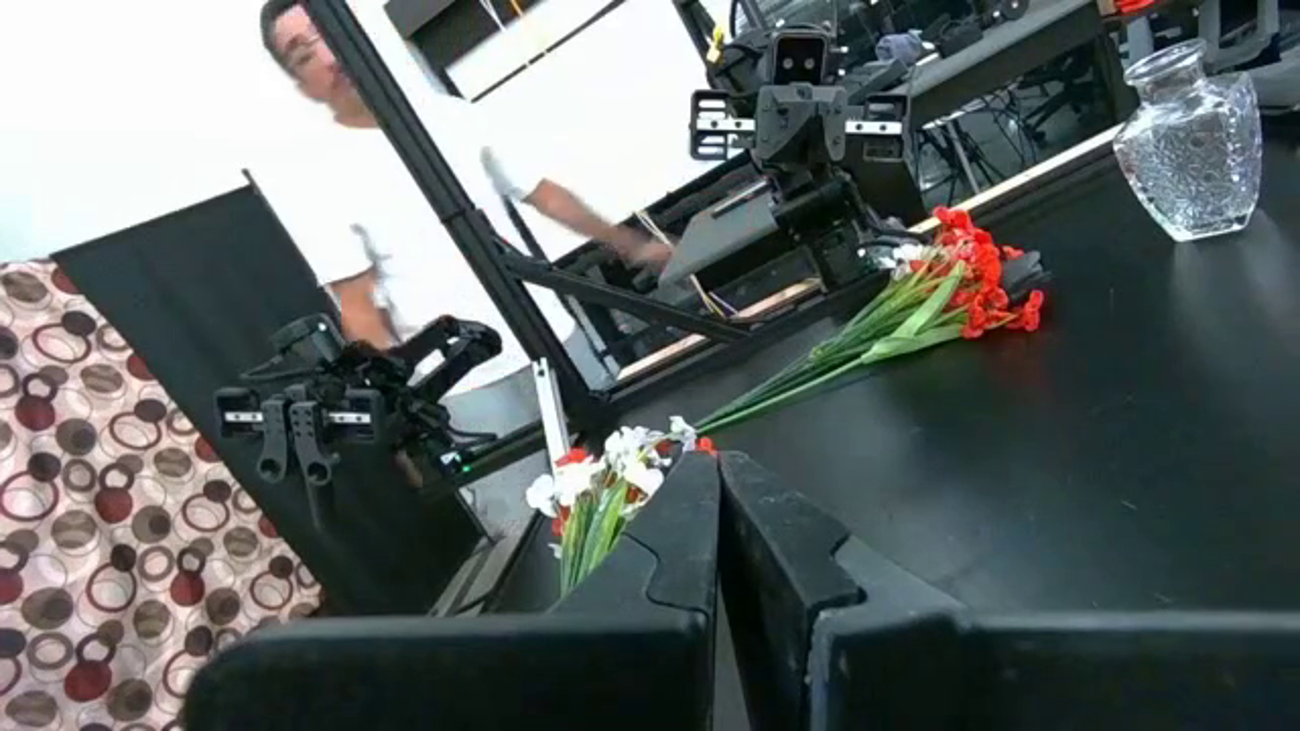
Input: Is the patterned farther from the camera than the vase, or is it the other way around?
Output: The patterned.
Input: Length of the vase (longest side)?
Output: 133 millimeters end to end.
